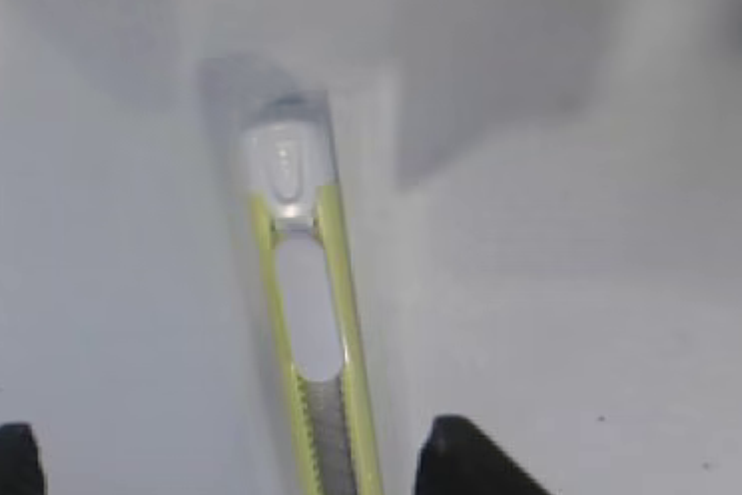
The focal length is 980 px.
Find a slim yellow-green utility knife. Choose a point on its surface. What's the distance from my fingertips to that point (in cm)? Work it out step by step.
Where the fingertips would meet: at (222, 448), depth ≈ 12.1 cm
Slim yellow-green utility knife: at (292, 172), depth ≈ 16.0 cm
Forward = object depth - fingertip depth = 16.0 - 12.1 = 3.9 cm
Right of the fingertips ≈ 1.1 cm
Down from the fingertips ≈ -3.7 cm
Straight-line distance = √(forward² + right² + down²) = √(3.9² + 1.1² + (-3.7)²) = 5.5 cm
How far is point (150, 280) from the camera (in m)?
0.18
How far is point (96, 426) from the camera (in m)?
0.19
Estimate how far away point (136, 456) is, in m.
0.20
